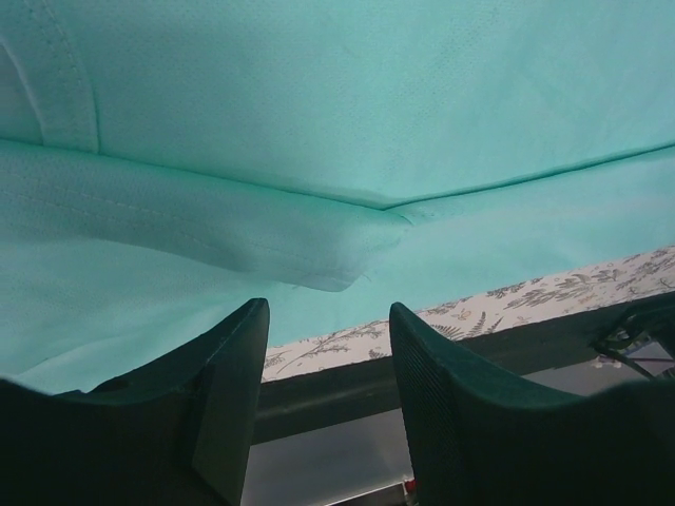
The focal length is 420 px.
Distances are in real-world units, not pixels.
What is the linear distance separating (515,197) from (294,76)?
13.3cm

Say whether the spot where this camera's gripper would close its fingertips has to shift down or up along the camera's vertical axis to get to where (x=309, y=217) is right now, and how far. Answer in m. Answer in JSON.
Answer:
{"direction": "up", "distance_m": 0.034}

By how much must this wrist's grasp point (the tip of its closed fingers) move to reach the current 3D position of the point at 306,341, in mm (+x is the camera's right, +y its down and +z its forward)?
(-13, 34, 109)

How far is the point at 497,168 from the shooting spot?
0.621 ft

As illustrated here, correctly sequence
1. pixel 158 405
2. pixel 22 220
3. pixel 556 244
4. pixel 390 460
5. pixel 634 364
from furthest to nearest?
pixel 390 460, pixel 634 364, pixel 556 244, pixel 22 220, pixel 158 405

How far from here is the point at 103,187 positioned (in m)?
0.135

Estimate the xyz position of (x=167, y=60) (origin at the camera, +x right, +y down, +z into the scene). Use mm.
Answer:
(-46, -55, 115)

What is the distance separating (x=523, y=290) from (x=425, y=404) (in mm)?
239

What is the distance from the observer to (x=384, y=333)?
0.929ft

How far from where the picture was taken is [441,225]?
19.7 cm

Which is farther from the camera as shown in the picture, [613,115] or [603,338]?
[603,338]

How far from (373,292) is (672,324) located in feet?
1.311

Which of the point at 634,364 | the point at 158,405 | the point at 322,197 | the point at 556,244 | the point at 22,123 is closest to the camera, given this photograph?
the point at 158,405

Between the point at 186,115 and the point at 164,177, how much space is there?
0.077 ft

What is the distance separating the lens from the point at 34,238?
0.146 metres

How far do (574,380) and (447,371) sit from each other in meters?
0.570

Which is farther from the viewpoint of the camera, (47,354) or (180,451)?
(47,354)

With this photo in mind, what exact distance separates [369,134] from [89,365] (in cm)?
17.8

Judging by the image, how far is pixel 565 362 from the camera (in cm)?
47.3

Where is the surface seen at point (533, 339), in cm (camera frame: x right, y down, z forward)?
(18.9, 7.7, 38.2)

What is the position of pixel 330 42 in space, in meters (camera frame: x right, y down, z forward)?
(0.000, -0.065, 0.125)

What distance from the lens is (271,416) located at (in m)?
0.336

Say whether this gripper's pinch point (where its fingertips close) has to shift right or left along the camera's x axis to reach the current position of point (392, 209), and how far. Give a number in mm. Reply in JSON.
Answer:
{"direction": "right", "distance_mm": 30}

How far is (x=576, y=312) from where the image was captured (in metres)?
0.362

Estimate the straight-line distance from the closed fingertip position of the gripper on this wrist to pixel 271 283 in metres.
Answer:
0.049

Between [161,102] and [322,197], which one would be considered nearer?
[161,102]

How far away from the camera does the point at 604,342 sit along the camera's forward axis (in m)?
0.432
